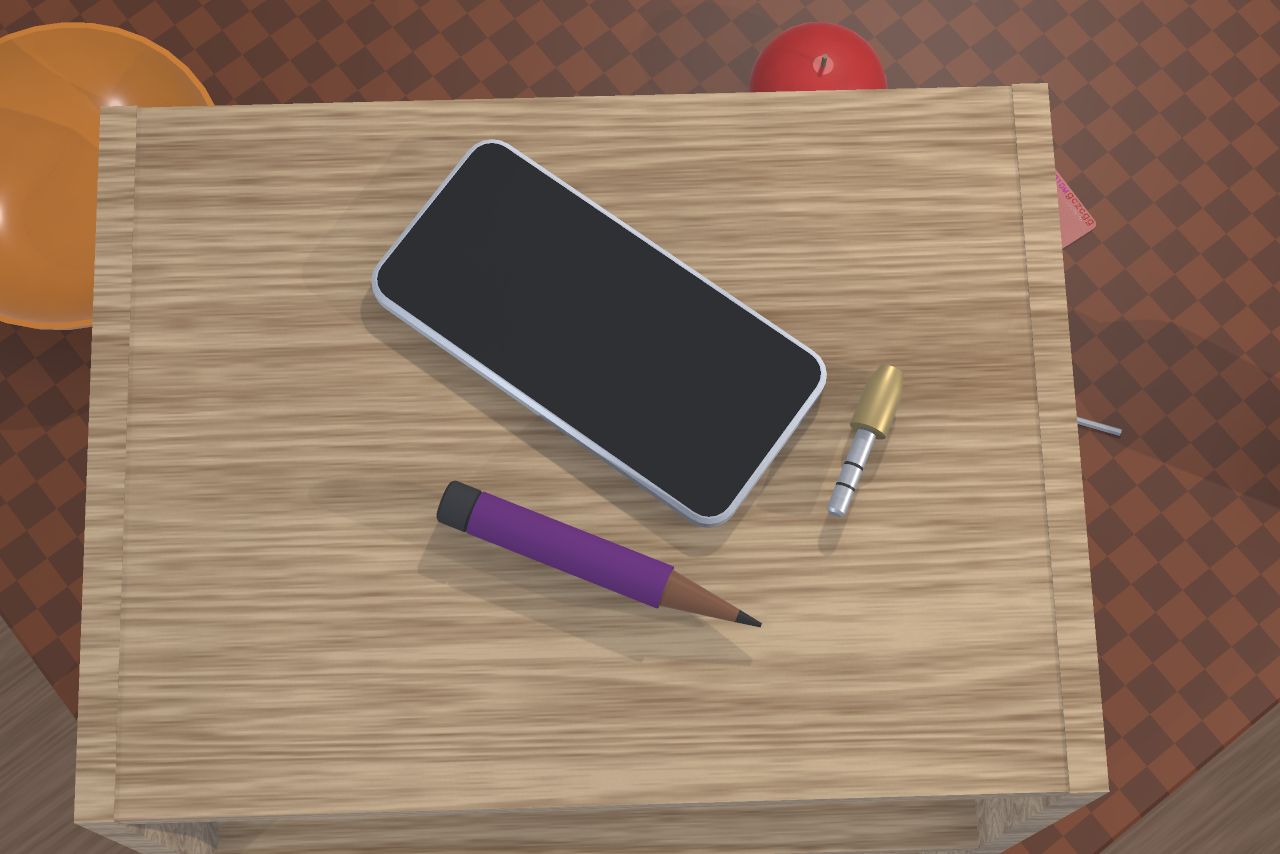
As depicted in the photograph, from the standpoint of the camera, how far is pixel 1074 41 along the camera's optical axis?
47.23 inches

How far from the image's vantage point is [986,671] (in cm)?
71.7

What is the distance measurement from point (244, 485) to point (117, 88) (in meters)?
0.495

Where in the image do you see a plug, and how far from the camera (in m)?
(868, 429), 0.729 m

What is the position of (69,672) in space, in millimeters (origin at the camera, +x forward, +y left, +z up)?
(1103, 279, -120)

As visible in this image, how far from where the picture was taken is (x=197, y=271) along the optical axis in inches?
29.57

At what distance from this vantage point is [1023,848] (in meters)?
1.084

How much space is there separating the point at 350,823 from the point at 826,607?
0.849 feet

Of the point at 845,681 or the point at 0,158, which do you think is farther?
the point at 0,158

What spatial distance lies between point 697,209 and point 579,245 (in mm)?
43

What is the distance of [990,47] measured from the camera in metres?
1.198

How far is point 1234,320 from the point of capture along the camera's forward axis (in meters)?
1.158

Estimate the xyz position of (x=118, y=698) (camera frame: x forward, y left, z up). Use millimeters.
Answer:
(712, 165, -86)

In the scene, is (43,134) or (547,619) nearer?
(547,619)

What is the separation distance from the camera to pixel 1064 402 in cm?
74.1

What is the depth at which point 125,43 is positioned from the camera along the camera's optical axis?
44.93 inches

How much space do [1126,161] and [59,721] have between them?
96.4 cm
